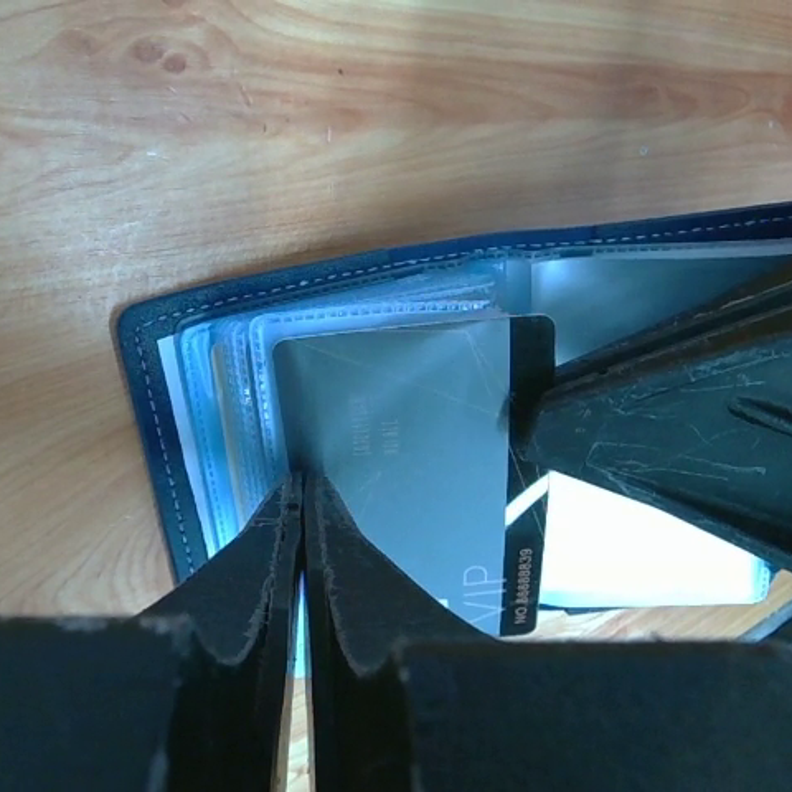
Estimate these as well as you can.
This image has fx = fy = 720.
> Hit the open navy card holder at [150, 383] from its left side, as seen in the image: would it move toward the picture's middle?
Yes.
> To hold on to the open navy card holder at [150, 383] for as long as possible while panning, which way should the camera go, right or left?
Left.
